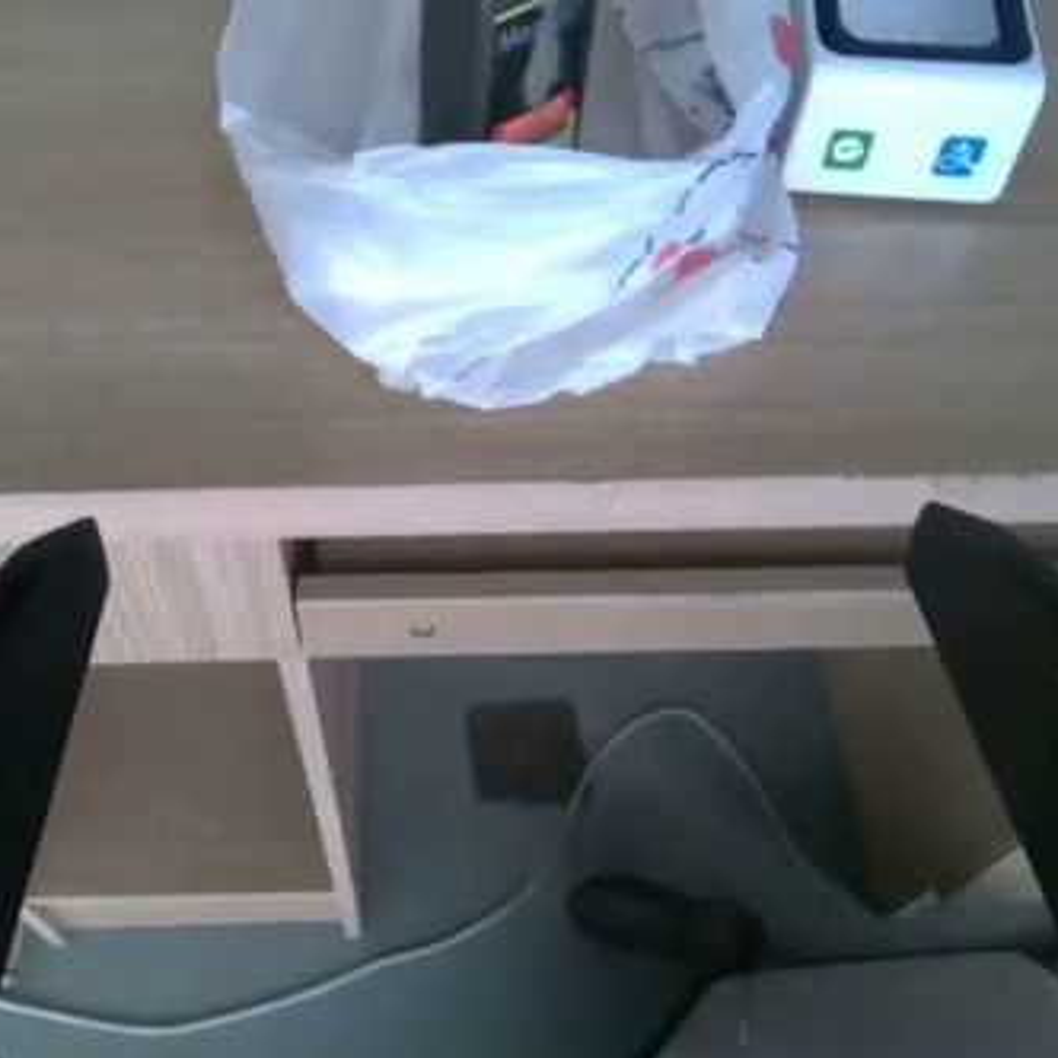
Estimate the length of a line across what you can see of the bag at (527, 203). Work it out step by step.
Real size ~ 18.2 cm
Endpoints: (256, 203), (788, 203)
Apparent size = 788 - 256 = 532 px
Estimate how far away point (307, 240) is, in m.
0.337
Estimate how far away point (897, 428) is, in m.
0.355
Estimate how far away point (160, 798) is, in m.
0.860
